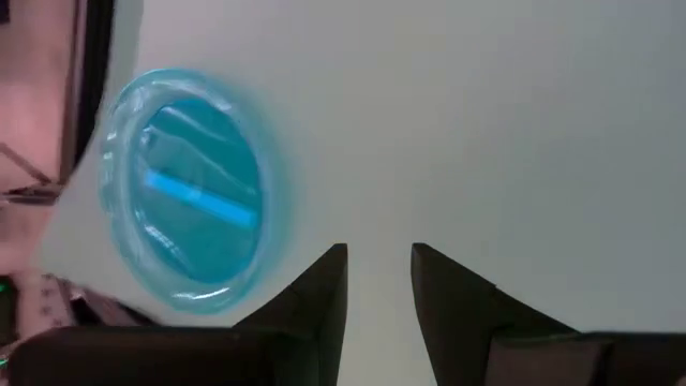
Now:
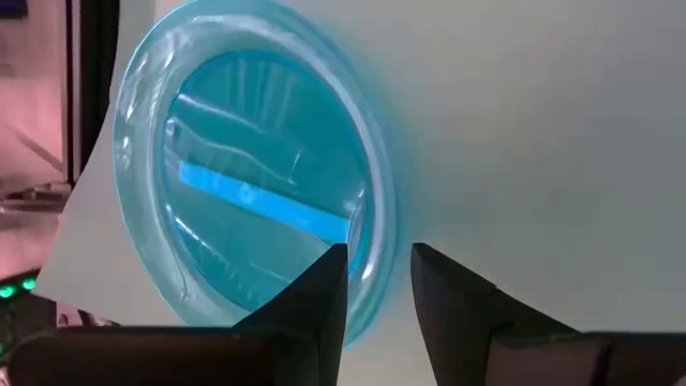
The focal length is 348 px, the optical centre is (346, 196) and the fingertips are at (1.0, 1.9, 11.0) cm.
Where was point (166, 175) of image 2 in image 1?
[136, 179]
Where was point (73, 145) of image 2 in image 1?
[67, 155]
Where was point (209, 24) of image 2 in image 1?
[162, 85]
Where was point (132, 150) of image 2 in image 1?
[114, 161]
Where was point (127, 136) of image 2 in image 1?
[111, 151]
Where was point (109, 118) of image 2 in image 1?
[98, 138]
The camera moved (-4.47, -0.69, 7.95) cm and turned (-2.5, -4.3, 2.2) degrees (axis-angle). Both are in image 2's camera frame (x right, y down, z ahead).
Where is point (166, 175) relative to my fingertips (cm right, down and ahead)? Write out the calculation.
Same point in image 1: (136, 179)
Lens distortion: small
Without the rotation = (136, 179) rotated by (2.5, 4.3, -2.2) degrees = (169, 172)
Parallax in x = 169 − 166 = 3 px, too small to triangulate
Estimated depth ≈ 16.7 cm
Right of the camera = (x − centre x) × depth / focal length = (166 − 346) × 16.7 / 348 = -8.6 cm
Down from the camera = (y − centre y) × depth / focal length = (175 − 196) × 16.7 / 348 = -1.0 cm
From the fingertips = (right, down, depth) − fingertips = (-8.6, -1.0, 16.7) − (1.0, 1.9, 11.0) = (-9.6, -2.9, 5.7) cm
Between the fingers? no
